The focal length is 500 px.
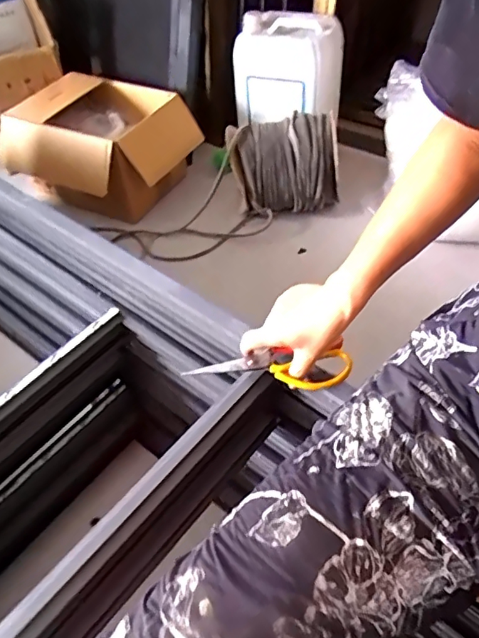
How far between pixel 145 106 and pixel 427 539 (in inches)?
62.17

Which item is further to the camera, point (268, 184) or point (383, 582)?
point (268, 184)

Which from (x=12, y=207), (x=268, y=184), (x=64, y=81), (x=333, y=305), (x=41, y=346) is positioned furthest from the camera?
(x=64, y=81)

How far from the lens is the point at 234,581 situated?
349mm

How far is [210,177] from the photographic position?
1717mm

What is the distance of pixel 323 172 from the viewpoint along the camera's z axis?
134.8 cm

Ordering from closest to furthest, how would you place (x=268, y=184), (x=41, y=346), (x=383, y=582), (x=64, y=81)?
(x=383, y=582), (x=41, y=346), (x=268, y=184), (x=64, y=81)

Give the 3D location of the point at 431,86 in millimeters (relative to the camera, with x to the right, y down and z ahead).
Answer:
(141, -171, 370)

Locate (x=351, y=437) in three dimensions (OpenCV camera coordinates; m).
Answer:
(0.092, 0.098, 0.414)

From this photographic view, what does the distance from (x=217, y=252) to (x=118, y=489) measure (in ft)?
2.325

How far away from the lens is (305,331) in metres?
0.553

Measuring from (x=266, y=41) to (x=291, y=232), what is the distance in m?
0.544

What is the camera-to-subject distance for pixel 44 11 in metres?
1.504

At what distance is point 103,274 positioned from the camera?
0.840 metres

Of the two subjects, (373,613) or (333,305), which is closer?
(373,613)

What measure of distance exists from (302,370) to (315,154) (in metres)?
0.913

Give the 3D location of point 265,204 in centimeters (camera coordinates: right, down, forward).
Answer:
(7.2, -31.7, 139.4)

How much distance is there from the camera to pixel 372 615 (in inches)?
14.51

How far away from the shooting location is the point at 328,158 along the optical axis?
4.414ft

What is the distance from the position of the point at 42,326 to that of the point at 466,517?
3.301ft

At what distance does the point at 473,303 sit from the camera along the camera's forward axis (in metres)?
0.477

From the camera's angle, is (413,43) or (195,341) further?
(413,43)

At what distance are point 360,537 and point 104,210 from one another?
1.245 m
